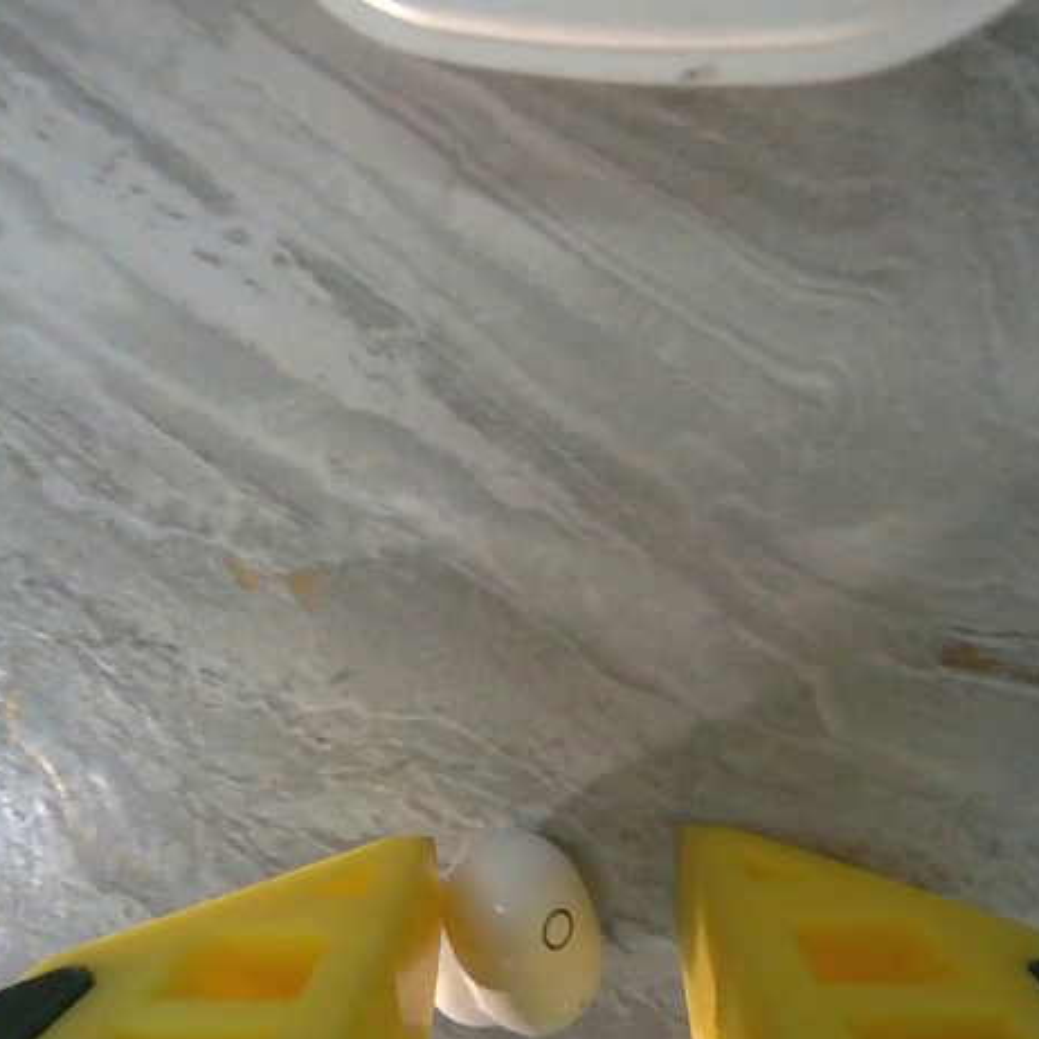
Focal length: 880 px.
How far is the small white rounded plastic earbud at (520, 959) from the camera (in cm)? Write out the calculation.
Physical size ~ 2.0 cm
Edges: (516, 1030), (528, 835)
Apparent size = sqrt((528 - 516)**2 + (1030 - 835)**2) = 195 px
Distance from the camera = focal length * physical size / apparent size = 880 * 2.0 / 195 = 9.0 cm
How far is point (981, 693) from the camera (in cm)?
7.8
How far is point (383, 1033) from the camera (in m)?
0.066
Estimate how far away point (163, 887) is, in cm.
12.3
